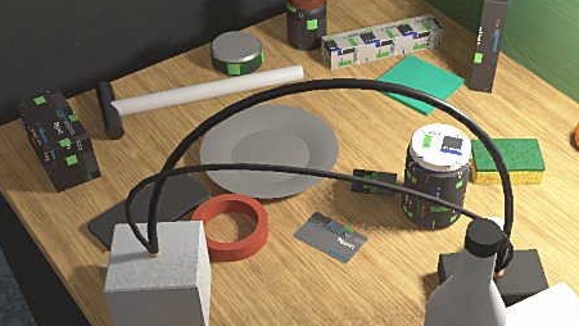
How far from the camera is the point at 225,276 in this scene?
99.4 centimetres

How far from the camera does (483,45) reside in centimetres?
118.8

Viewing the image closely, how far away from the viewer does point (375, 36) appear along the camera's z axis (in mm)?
1301

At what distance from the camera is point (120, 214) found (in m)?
1.067

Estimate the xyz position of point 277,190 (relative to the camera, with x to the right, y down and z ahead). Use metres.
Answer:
(-0.015, 0.038, 1.083)

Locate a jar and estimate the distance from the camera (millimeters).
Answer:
[437,173], 965 millimeters

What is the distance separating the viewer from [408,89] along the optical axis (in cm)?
77.6

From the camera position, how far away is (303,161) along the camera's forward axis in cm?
113.7

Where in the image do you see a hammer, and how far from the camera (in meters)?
(184, 95), 1.228 meters

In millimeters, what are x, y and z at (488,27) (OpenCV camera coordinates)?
(300, -204, 1165)

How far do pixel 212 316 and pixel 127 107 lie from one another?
40.4 cm

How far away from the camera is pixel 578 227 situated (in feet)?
3.379

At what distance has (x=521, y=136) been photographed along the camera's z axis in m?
1.167
